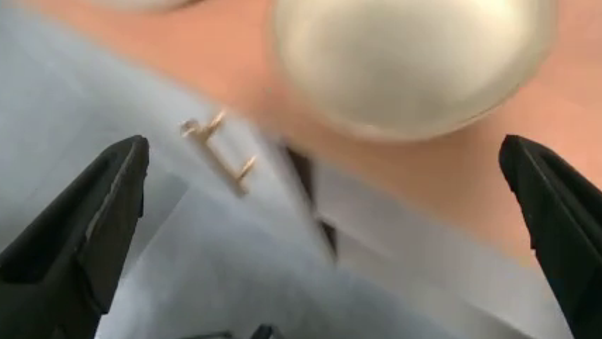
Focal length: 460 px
Operator: Is the spot at 207,290 less than 40 centimetres from the camera? Write 1 for yes and 0 for no.
Robot: 0
Operator: What margin of depth does the spot at 175,307 have over the spot at 16,194? [cm]
Robot: 26.6 centimetres
Operator: How far from the camera would you say the spot at 38,100 is? [cm]
Robot: 67.7 centimetres
Operator: Roughly how far is the spot at 16,194 from the spot at 175,307 in the actual scene? [cm]
Robot: 41.4 centimetres
